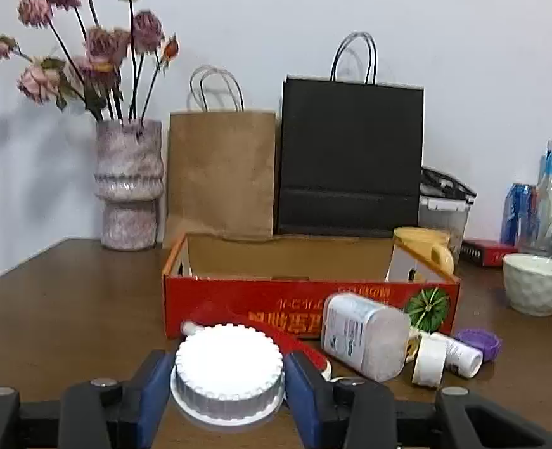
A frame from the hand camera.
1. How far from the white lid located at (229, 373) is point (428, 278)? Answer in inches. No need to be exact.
Approximately 20 inches.
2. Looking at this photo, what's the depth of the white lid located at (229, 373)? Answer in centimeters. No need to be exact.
Approximately 14 centimeters.
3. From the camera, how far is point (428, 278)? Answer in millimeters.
Approximately 594 millimeters.
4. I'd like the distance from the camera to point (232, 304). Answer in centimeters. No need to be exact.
Approximately 48 centimeters.
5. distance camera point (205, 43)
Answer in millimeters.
Approximately 895 millimeters.
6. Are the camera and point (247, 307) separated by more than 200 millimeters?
Yes.
